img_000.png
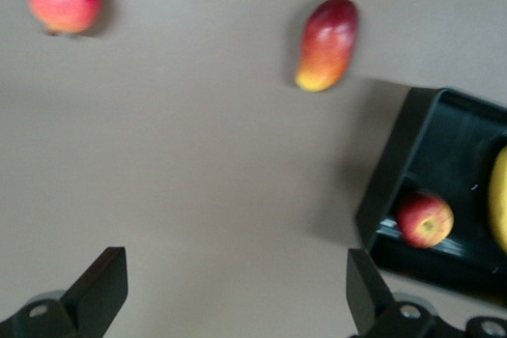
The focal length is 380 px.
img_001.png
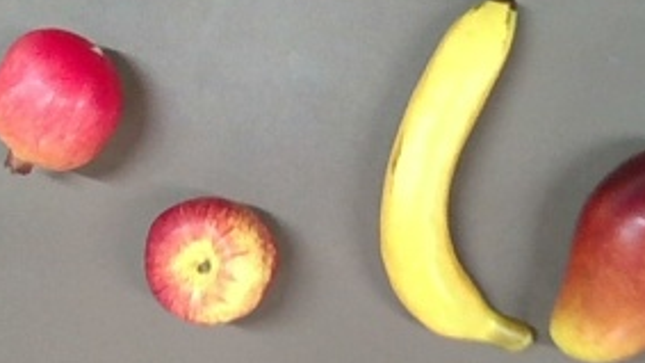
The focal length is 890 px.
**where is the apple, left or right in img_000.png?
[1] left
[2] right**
[2]

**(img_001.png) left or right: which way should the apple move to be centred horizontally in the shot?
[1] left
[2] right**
[2]

